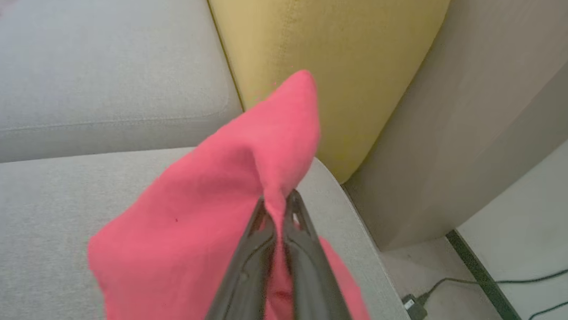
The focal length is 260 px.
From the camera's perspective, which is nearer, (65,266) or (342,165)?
(65,266)

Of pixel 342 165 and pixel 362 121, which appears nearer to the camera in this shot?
pixel 362 121

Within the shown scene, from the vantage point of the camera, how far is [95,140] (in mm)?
430

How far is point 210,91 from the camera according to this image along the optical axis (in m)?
0.531

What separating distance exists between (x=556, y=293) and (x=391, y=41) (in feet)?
2.132

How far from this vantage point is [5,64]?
0.449 metres

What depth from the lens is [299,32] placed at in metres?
0.393

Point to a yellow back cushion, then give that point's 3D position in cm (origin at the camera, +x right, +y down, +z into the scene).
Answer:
(319, 34), at (5.1, -18.5, 39.4)

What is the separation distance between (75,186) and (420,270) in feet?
2.566

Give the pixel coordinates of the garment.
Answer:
(212,198)

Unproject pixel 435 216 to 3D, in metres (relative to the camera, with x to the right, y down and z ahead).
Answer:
(0.364, 0.135, 0.621)

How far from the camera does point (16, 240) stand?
233 millimetres

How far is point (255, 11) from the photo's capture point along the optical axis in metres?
0.457

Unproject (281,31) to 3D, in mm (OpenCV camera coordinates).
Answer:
(-4, -193, 403)

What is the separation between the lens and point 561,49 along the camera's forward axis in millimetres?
333

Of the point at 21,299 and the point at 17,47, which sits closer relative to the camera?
the point at 21,299

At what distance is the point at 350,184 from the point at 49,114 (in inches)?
27.87

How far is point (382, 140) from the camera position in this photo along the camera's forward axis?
2.096ft

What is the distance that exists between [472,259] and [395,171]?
38.1cm
